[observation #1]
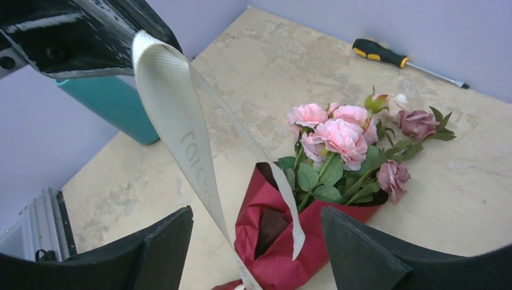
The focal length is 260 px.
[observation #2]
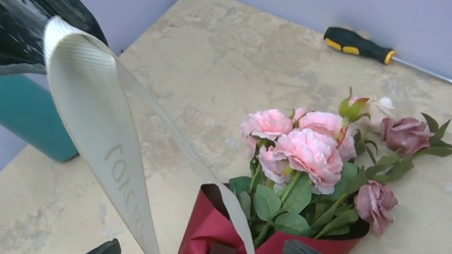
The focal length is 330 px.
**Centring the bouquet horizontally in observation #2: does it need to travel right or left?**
Left.

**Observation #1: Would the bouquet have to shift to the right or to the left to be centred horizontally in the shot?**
Left.

